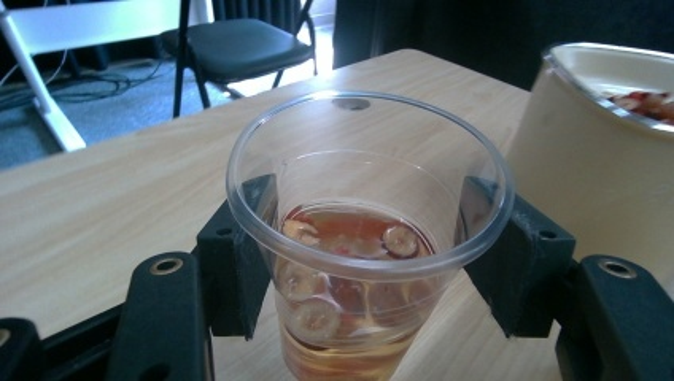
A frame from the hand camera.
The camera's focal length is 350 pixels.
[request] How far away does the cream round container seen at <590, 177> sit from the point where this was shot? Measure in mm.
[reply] 199 mm.
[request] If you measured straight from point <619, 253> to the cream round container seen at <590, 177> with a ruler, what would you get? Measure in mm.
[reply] 51 mm.
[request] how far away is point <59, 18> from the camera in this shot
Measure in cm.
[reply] 130.9 cm.
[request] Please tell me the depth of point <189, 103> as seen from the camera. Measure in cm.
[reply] 152.1 cm.
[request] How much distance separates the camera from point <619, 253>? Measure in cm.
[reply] 20.5 cm.
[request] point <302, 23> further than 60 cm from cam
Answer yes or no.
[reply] Yes.
